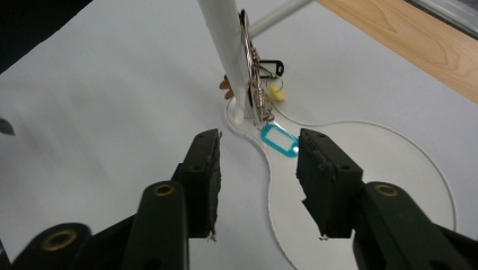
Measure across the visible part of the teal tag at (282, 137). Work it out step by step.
Actual size: about 2.5 cm
Opposite edges: (274, 149), (287, 131)
Size in pixels = sqrt((287 - 274)^2 + (149 - 131)^2) = 22 px
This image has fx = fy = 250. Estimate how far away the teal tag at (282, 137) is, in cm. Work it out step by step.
Depth = focal length * actual size / size in pixels = 250 * 2.5 / 22 = 28.4 cm
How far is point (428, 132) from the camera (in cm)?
25.4
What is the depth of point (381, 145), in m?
0.25
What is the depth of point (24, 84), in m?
0.37
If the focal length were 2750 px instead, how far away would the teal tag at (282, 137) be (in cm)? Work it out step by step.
Depth = focal length * actual size / size in pixels = 2750 * 2.5 / 22 = 312.5 cm
